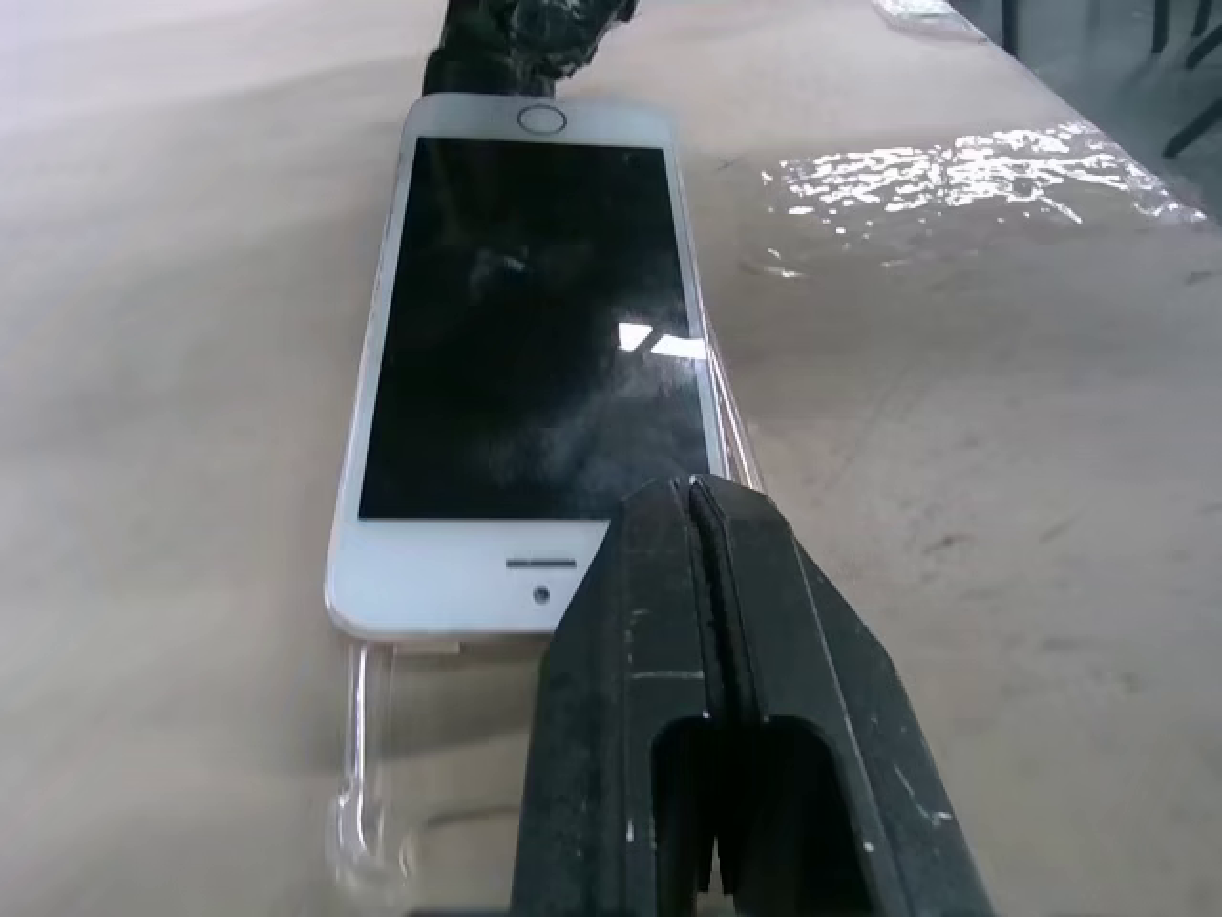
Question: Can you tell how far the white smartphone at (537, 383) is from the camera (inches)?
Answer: Approx. 4.8 inches

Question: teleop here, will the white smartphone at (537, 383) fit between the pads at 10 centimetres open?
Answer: Yes

